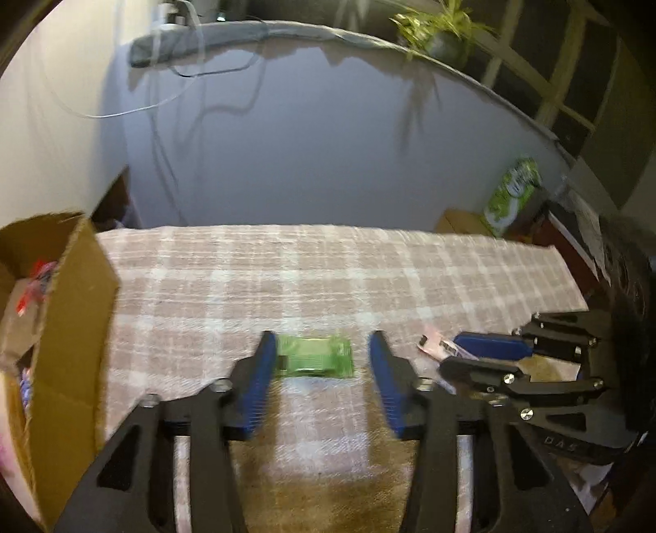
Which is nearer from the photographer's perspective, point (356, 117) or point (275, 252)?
point (275, 252)

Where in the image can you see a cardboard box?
(61, 328)

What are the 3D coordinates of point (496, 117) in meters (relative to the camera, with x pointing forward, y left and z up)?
(0.496, -0.499, 0.448)

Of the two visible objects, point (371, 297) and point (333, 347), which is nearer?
point (333, 347)

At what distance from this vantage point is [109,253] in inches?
6.08

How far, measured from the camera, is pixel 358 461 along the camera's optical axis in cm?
10.9

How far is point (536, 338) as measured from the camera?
12.4cm

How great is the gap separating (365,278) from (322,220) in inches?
22.33

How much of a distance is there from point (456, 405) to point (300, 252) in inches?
6.02

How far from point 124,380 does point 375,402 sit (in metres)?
0.153

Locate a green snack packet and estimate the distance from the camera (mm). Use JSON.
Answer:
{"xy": [315, 355], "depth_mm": 143}

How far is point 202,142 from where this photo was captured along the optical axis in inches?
19.06

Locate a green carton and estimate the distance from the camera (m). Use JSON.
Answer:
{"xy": [512, 197], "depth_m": 0.638}

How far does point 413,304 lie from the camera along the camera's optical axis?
183 millimetres

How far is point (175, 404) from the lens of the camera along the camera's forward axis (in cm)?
6.9

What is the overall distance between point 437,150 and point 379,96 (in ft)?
0.767

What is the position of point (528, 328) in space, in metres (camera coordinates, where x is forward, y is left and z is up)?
(0.133, -0.146, -0.040)

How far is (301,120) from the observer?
49.3 centimetres

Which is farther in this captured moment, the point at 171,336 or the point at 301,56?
the point at 301,56

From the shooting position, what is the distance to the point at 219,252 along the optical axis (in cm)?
17.9

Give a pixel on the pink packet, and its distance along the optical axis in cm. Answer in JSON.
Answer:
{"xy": [435, 346], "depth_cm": 16.2}
